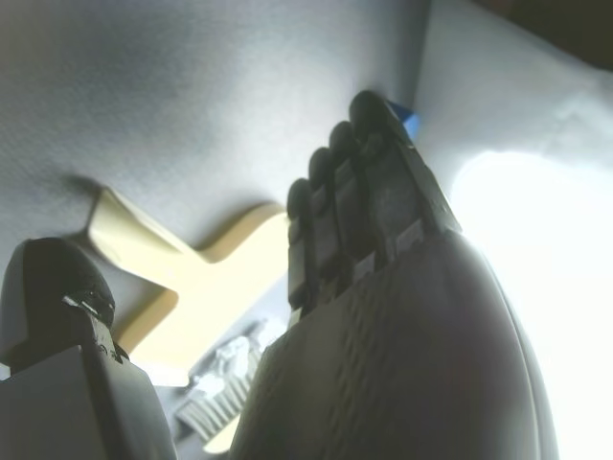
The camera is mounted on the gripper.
From the lens, the point at (7,198) is about 13 cm away.
Looking through the camera, the point at (221,241) is about 23 cm away.
Weighing the point at (11,226) against the point at (268,88) for camera distance, the nearer is the point at (11,226).
Between the point at (471,44) and the point at (31,141), the one more in the foreground is the point at (31,141).
The distance from the camera to the point at (18,144) is 12 cm.
In the real scene, the point at (268,88) and the point at (471,44) are separated by 18 cm, point to point.
